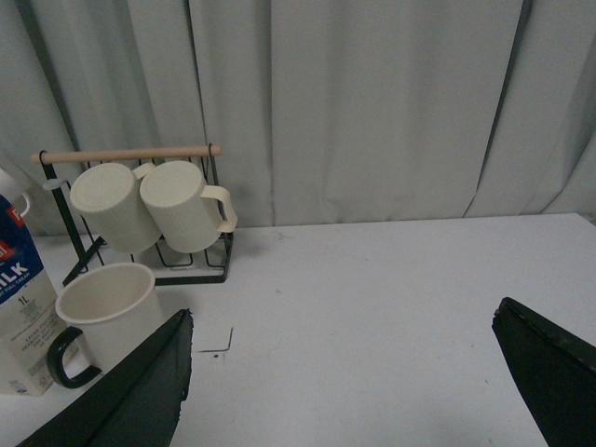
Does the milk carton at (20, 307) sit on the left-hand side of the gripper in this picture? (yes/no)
Yes.
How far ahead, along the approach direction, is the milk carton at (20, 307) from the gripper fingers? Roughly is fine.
Still 18 cm.
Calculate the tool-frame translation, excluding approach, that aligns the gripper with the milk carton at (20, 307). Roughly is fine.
The gripper should go 27 cm left and 16 cm down.
